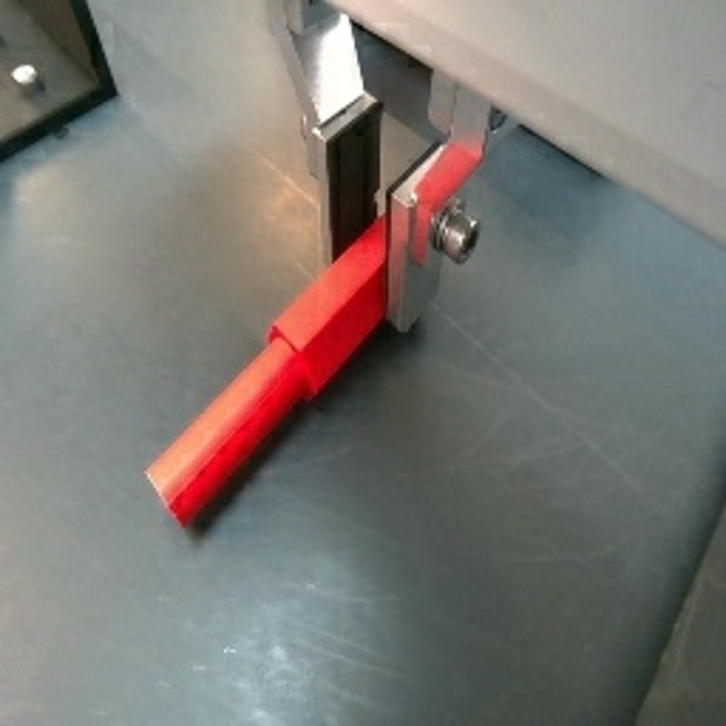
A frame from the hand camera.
What distance separates the surface at (653, 276) from the camera? Measure in centimetres.
Answer: 16.1cm
What distance separates the surface at (163, 602) from the camera? Measure in centimetres.
Answer: 11.3cm
What distance separates the surface at (395, 154) from the camera? Measure in centimetres.
Answer: 19.5cm
